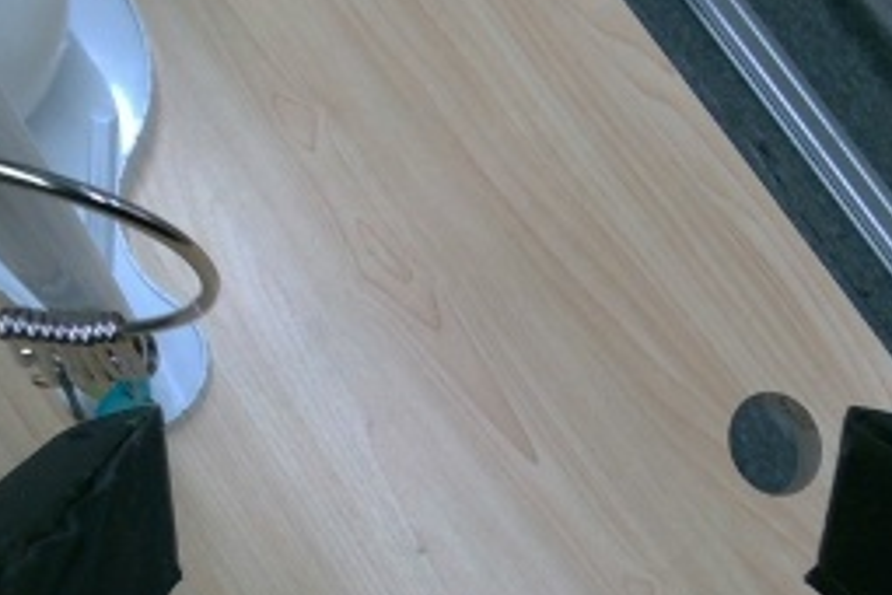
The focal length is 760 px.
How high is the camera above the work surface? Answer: It's 12.4 inches up.
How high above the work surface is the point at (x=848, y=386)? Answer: Its height is 0.0 inches.
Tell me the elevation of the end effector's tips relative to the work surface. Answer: The drop is 8.2 inches.
